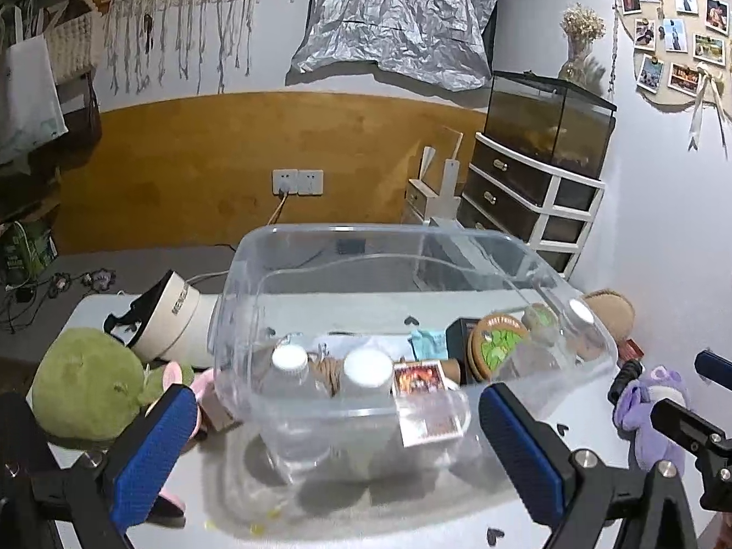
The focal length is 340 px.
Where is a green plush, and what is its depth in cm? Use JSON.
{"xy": [86, 387], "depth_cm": 30.5}
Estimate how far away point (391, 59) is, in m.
0.88
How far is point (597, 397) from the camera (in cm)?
43.6
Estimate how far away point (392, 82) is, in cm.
91.6
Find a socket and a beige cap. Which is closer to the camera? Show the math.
Socket: pixel (304, 183), depth ~ 108.0 cm
Beige cap: pixel (168, 321), depth ~ 43.2 cm
Comparison: 43.2 < 108.0
Answer: beige cap
